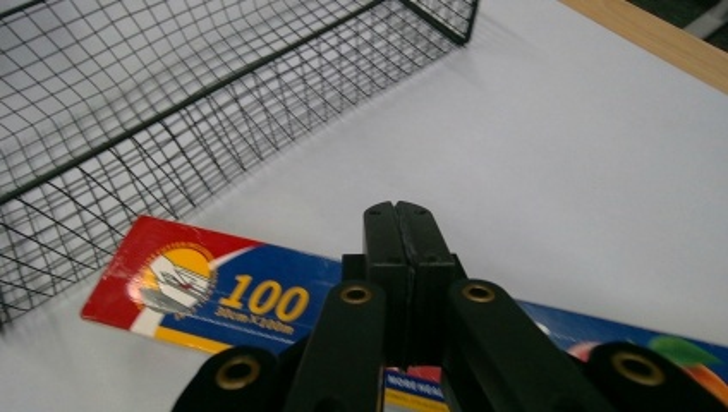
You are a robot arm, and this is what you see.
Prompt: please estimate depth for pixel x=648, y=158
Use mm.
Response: 252 millimetres

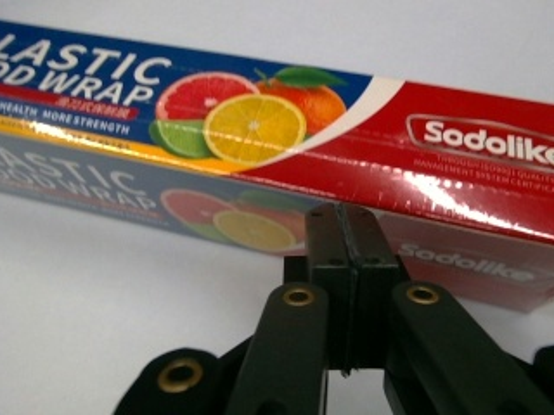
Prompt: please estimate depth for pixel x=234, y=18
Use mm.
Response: 237 millimetres

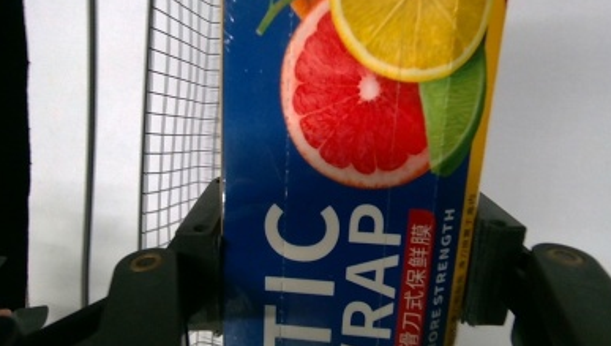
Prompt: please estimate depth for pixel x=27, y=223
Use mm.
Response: 356 millimetres

